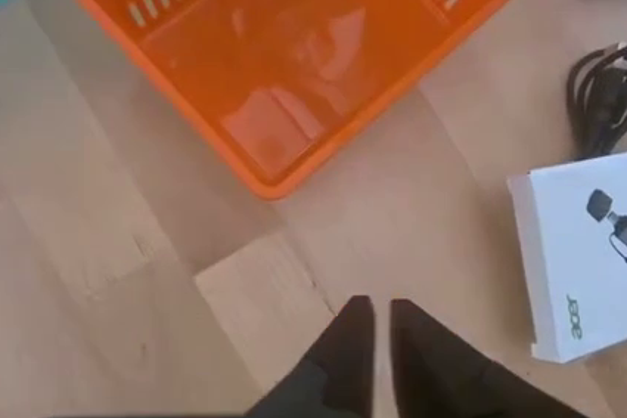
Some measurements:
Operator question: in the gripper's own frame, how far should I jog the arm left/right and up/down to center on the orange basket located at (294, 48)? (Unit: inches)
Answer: You'd move 1.2 inches to the left and 2.4 inches up.
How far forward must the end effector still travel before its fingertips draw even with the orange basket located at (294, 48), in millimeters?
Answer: 154 millimeters or so.
